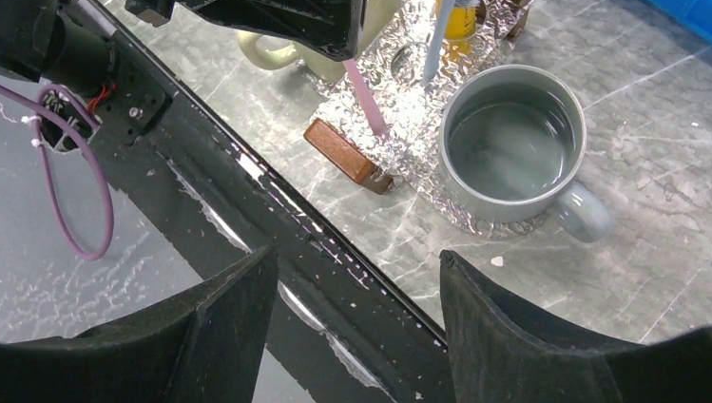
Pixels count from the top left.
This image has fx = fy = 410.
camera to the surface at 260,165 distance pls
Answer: 40.3 cm from the camera.
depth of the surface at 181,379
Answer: I'd estimate 7.7 cm.
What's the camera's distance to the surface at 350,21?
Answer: It's 17.0 cm away.
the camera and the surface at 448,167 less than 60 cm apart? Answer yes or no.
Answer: yes
